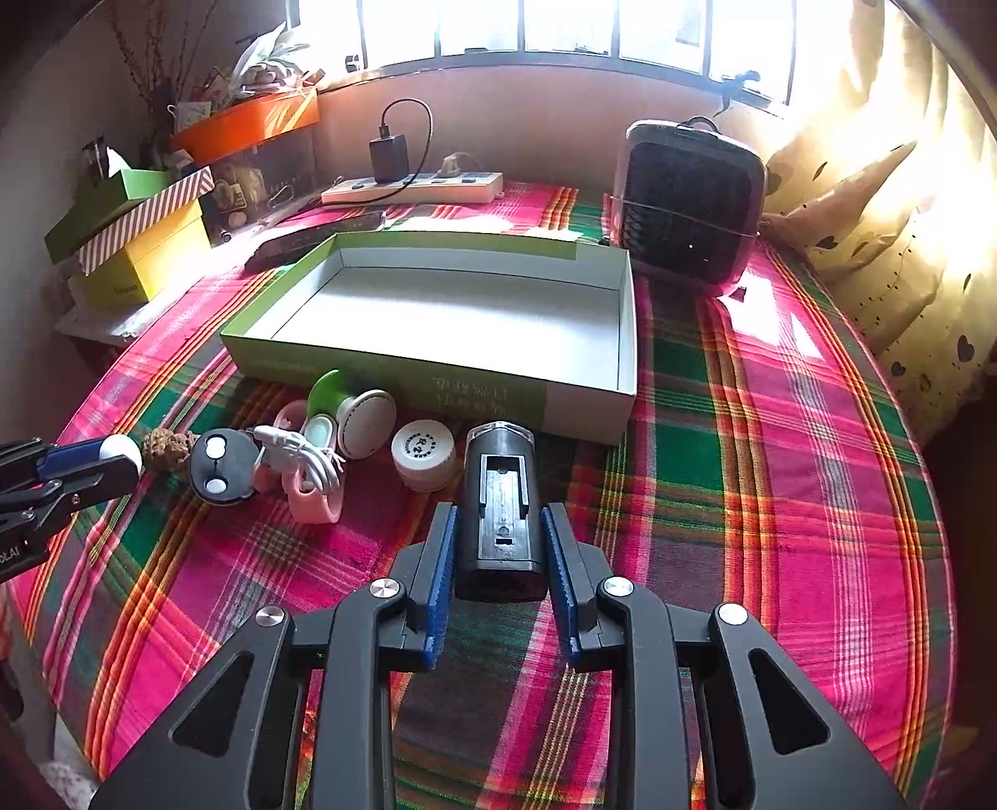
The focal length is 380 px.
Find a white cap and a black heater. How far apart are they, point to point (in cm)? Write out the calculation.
White cap: at (422, 452), depth ≈ 15.5 cm
Black heater: at (692, 206), depth ≈ 21.8 cm
Difference across the image ≈ 23.8 cm
Depth difference = 21.8 - 15.5 = 6.3 cm
Distance = sqrt(difference across the image^2 + depth difference^2) = sqrt(23.8^2 + 6.3^2) = 24.6 cm
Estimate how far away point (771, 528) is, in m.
0.142
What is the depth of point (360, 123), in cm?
50.0
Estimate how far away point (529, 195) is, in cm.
43.9
